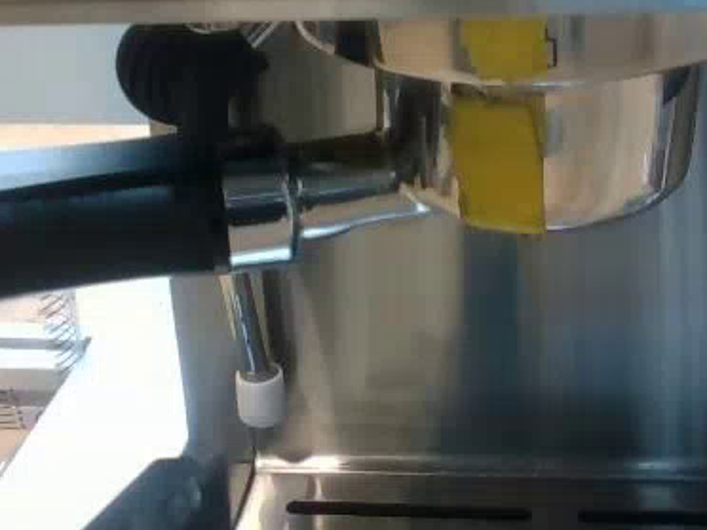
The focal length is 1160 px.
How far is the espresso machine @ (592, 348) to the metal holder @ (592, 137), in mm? 123 millimeters
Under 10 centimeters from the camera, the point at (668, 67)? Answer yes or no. no
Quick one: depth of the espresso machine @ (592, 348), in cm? 30.6 centimeters
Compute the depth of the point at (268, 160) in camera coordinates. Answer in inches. 8.8 inches
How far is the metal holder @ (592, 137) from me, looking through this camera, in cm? 19.3 centimeters
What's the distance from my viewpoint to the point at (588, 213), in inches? 7.9 inches
